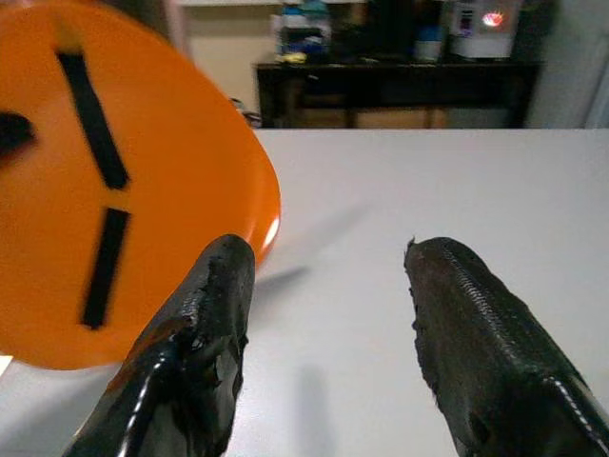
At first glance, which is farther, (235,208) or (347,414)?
(235,208)

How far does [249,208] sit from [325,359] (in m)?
0.130

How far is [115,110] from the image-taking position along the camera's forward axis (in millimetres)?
264

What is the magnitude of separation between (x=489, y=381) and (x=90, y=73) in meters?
0.284

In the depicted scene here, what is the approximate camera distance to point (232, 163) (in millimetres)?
303

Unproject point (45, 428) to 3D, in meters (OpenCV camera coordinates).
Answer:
(-0.143, 0.114, 0.217)

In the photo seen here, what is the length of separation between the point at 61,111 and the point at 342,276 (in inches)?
9.27

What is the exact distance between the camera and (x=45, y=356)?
23.8cm

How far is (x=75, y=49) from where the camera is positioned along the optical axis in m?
0.247

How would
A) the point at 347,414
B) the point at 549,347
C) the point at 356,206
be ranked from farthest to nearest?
the point at 356,206
the point at 347,414
the point at 549,347

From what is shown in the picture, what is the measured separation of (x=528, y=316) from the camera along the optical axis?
6.5 cm

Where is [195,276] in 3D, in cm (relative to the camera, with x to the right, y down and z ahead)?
(-2.1, 1.0, 7.5)

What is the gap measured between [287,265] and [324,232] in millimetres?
69

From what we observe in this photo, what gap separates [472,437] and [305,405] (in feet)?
0.564

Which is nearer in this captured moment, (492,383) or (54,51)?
(492,383)

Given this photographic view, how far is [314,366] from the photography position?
248 millimetres

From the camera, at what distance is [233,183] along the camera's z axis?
30.5cm

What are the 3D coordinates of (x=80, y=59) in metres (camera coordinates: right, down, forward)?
(-0.143, -0.105, 0.250)

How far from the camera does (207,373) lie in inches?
2.51

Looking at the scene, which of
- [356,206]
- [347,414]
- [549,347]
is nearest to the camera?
[549,347]

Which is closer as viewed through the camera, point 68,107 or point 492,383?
point 492,383

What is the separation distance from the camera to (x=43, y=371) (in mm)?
248
